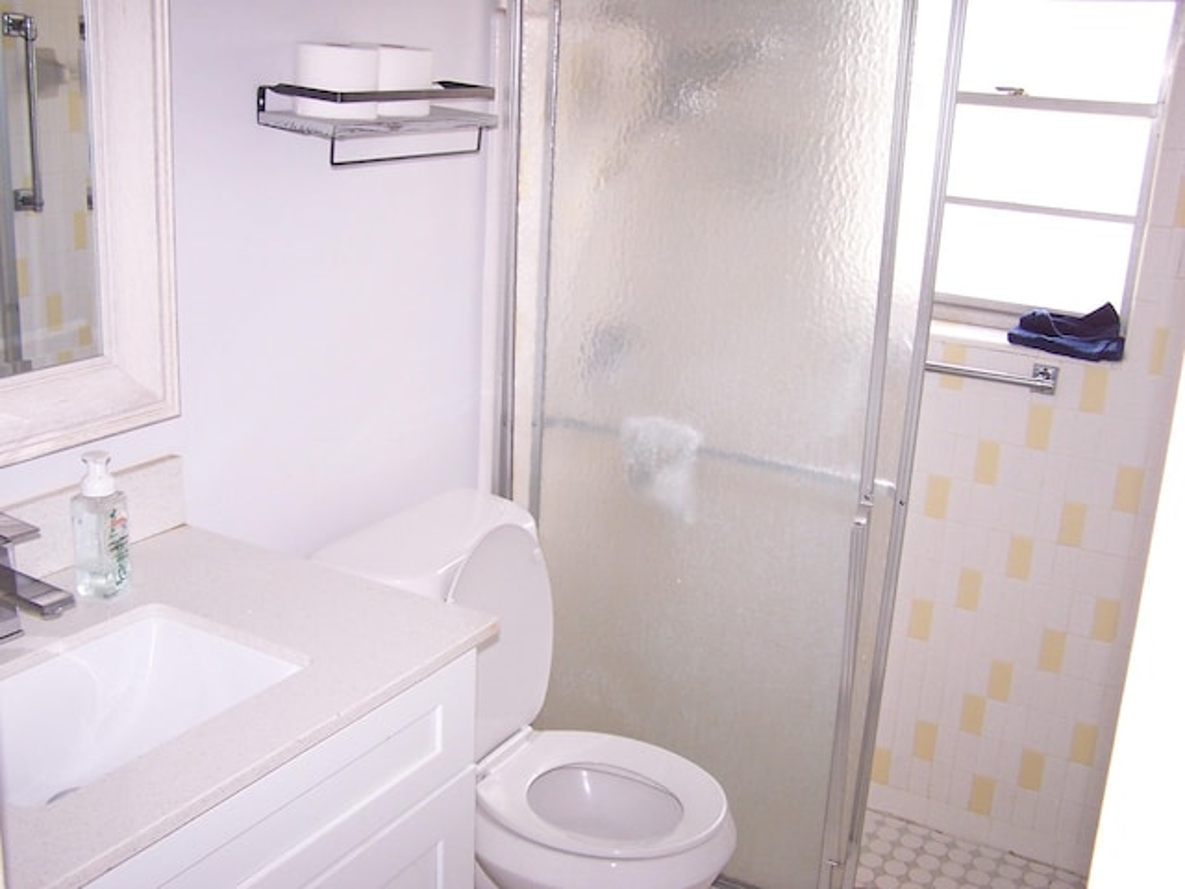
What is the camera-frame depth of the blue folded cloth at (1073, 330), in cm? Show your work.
Edges: (1007, 338), (1124, 338)
Real span parallel to the image plane ≈ 24.0 cm
Apparent span = 1124 - 1007 = 117 px
Focal length ≈ 1360 px
Distance = focal length · real span / apparent span = 1360 · 24.0 / 117 = 279.0 cm
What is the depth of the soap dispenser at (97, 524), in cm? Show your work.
Edges: (98, 450), (102, 598)
Real span parallel to the image plane ≈ 19.2 cm
Apparent span = √((102 - 98)² + (598 - 450)²) = 148 px
Distance = focal length · real span / apparent span = 1360 · 19.2 / 148 = 176.4 cm
